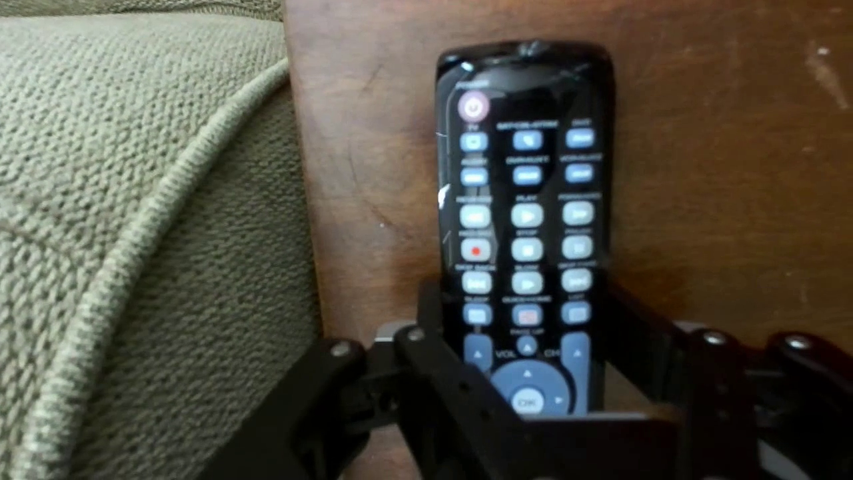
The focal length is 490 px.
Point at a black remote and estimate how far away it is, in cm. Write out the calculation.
Location: (525, 92)
Opposite edges: (440, 225), (608, 231)
Size in the image = √((608 − 440)² + (231 − 225)²) = 168 px
Real size ≈ 4.8 cm
Depth = focal length × real size ÷ size in the image = 490 × 4.8 ÷ 168 = 14.0 cm
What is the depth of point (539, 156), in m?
0.137
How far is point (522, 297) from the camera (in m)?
0.144
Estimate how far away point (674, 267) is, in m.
0.162
